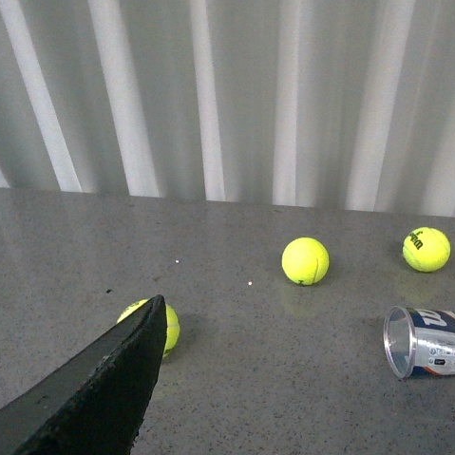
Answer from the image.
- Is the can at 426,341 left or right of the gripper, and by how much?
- Right 140 millimetres
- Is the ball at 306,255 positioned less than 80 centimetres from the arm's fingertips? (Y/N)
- Y
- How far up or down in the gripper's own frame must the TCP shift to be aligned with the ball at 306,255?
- Down 220 millimetres
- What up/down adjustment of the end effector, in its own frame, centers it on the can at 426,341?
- Down 223 millimetres
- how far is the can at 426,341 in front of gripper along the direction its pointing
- Approx. 204 millimetres
